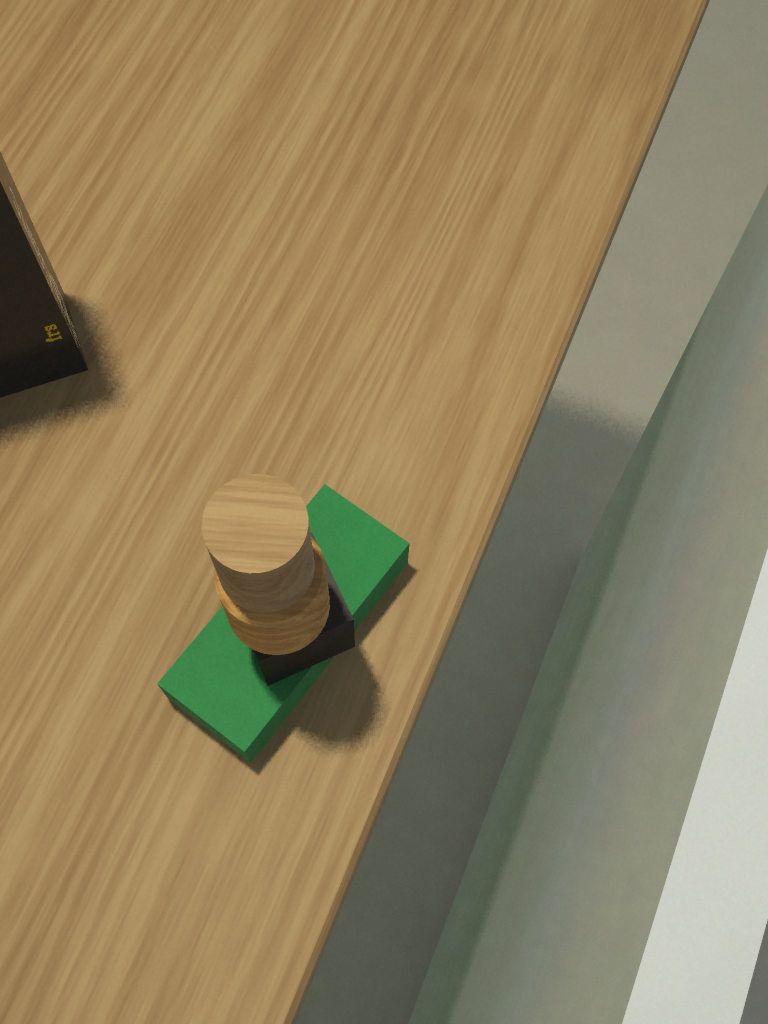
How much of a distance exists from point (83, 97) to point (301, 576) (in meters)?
0.280

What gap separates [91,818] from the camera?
366 millimetres

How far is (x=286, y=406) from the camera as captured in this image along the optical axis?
0.423 meters

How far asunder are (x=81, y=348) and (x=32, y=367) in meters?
0.023

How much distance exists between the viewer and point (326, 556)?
1.244 feet

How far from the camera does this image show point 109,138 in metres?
0.468

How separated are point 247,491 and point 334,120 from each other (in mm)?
244

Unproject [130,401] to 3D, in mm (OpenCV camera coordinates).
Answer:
(-94, -41, 423)

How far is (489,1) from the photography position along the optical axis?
0.498 metres

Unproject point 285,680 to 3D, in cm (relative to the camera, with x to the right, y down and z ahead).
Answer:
(-3.1, 5.4, 36.3)

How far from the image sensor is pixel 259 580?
28.3 centimetres

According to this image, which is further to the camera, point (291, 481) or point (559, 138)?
point (559, 138)

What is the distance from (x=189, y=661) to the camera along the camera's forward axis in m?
0.365

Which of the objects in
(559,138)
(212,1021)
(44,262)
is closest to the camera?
(212,1021)

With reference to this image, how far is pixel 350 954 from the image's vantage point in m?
1.051

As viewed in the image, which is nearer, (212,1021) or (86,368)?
(212,1021)

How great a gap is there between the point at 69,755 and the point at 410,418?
16.7cm

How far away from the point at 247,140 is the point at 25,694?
0.783 feet

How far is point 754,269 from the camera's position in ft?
1.707

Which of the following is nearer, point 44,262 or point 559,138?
point 44,262

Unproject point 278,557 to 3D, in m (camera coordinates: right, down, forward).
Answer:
(-0.026, 0.011, 0.279)

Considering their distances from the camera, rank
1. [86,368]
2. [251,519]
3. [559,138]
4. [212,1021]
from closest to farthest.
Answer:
[251,519] → [212,1021] → [86,368] → [559,138]

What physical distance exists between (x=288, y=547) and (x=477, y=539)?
0.136 meters
